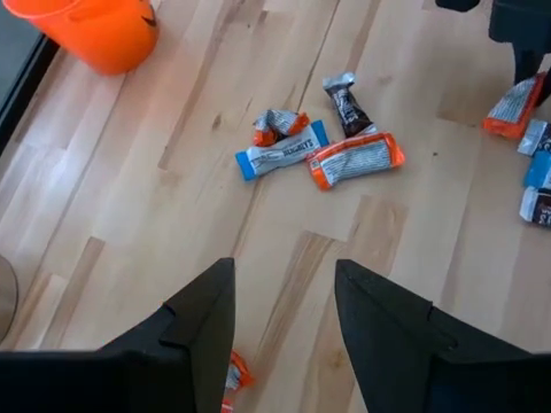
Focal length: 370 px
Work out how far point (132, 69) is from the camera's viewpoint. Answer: 18.0 in
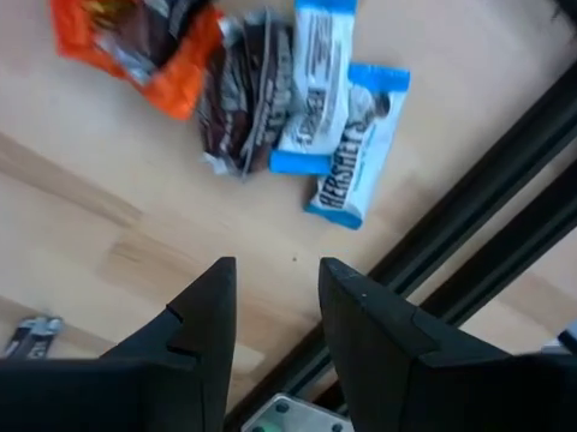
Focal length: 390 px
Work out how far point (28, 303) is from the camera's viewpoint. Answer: 9.1 in
